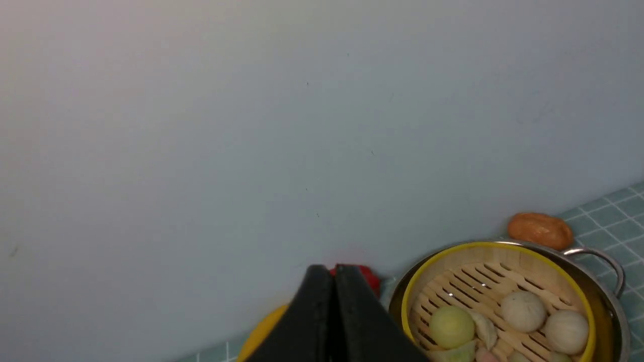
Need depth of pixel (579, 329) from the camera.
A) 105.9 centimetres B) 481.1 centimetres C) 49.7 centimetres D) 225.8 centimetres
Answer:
C
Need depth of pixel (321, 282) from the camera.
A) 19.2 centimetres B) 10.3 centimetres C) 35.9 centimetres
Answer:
B
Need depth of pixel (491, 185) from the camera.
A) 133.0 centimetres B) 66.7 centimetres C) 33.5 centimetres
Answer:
B
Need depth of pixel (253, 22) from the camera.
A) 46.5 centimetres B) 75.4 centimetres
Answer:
A
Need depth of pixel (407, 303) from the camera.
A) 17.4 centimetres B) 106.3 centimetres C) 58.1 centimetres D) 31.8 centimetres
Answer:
C
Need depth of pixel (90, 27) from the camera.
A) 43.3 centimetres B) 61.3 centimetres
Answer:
A
